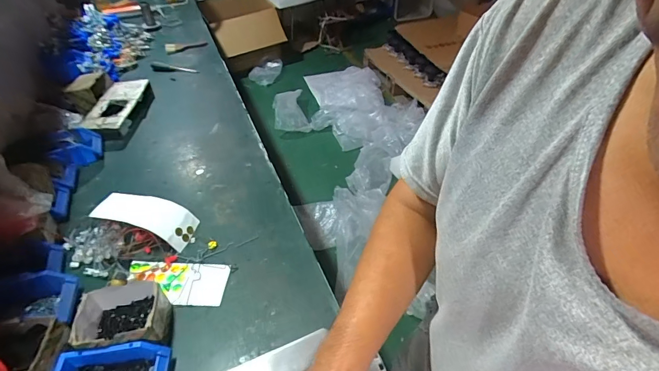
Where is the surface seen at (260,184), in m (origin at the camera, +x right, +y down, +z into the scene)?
(-0.206, -0.002, 1.083)

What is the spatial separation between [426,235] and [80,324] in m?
0.698

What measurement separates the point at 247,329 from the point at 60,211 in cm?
65.7

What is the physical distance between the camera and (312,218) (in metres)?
1.868

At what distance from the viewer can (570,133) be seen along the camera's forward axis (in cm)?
19.6

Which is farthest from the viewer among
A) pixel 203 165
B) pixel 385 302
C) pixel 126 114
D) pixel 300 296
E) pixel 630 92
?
pixel 126 114

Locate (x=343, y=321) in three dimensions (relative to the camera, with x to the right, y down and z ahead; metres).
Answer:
(0.014, 0.141, 0.374)

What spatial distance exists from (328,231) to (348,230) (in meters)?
0.158

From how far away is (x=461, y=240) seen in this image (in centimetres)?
27.9

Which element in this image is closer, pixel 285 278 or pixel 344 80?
pixel 285 278

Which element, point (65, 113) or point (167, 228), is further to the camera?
point (65, 113)

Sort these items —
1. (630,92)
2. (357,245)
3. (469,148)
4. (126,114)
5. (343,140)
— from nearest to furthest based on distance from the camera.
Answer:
(630,92) → (469,148) → (126,114) → (357,245) → (343,140)

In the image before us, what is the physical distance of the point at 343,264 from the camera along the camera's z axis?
1.596 meters

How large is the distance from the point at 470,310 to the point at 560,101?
6.29 inches

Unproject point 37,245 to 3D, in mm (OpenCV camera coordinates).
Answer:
(-710, 147, 878)

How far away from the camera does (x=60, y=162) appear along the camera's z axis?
1143mm

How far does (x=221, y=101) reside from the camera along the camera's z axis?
4.921 feet

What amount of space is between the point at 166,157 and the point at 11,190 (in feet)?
1.429

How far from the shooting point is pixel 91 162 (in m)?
1.189

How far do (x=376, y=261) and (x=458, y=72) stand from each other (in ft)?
0.686

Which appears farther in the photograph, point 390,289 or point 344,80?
point 344,80

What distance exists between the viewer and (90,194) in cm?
107.6

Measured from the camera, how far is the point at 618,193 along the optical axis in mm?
175
